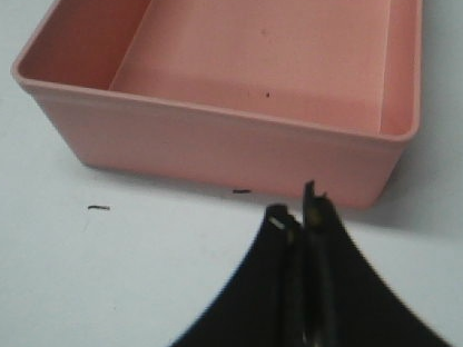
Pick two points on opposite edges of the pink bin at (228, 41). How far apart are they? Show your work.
Real size ~ 23.9 cm
Opposite edges: (47, 14), (420, 25)
Apparent size = sqrt((420 - 47)**2 + (25 - 14)**2) = 373 px
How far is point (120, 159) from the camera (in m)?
0.380
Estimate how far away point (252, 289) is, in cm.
8.0
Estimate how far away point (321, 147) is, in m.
0.321
